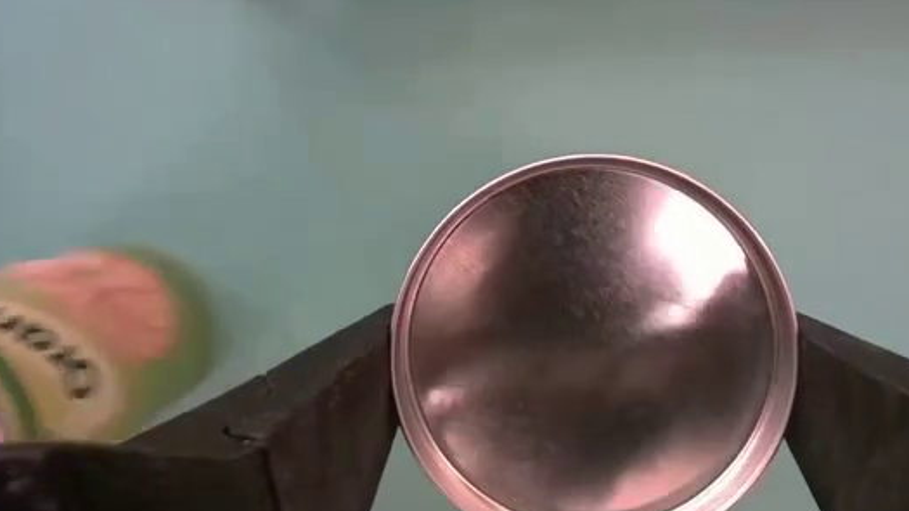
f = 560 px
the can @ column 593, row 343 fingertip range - 0.5 in.
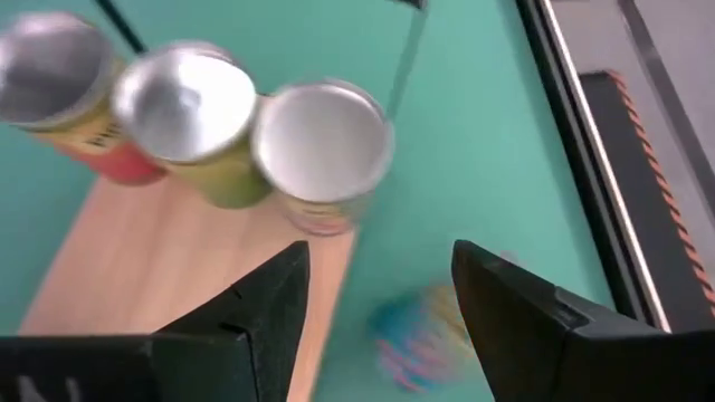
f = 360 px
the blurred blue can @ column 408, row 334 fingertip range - 8.1 in.
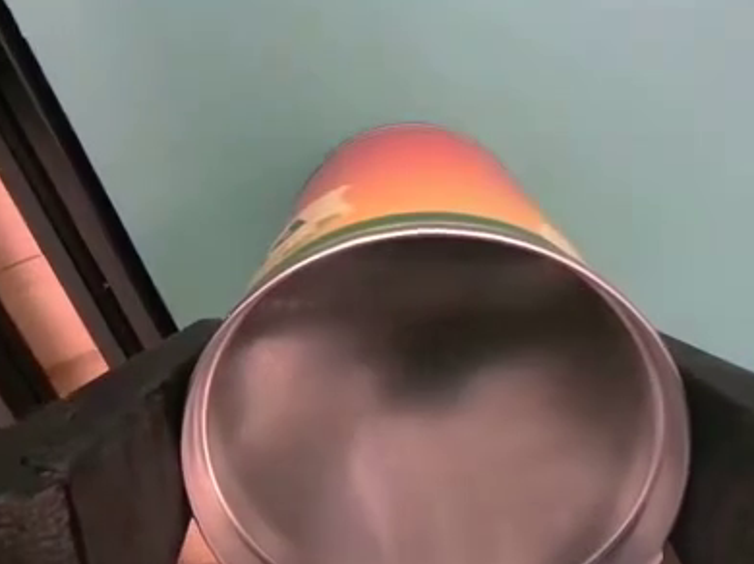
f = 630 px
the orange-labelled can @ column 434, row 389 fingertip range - 0.7 in.
